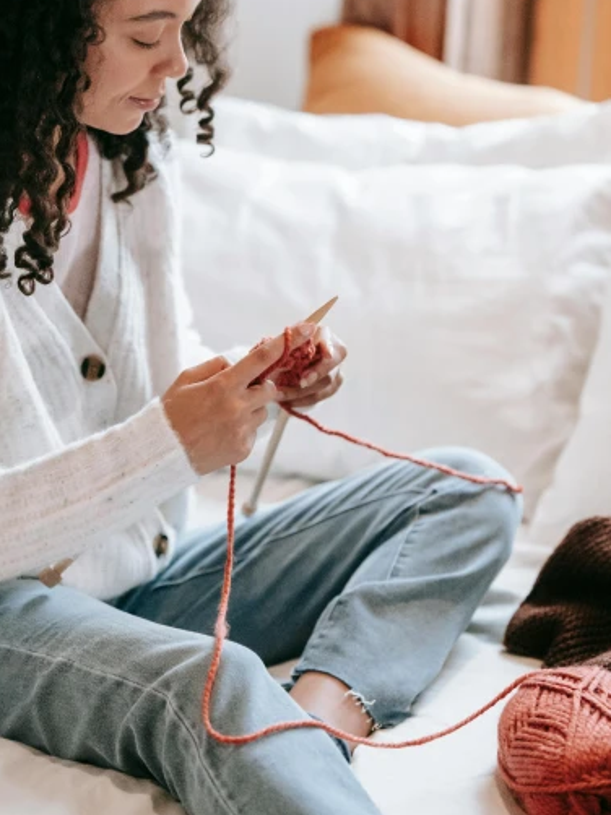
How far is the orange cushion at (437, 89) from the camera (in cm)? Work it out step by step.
Edges: (306, 79), (584, 102)
Physical size ≈ 38.2 cm
Size in the image = √((584 - 306)² + (102 - 79)²) = 279 px
Focal length ≈ 1570 px
Distance from the camera = focal length × physical size / size in the image = 1570 × 38.2 / 279 = 215.0 cm
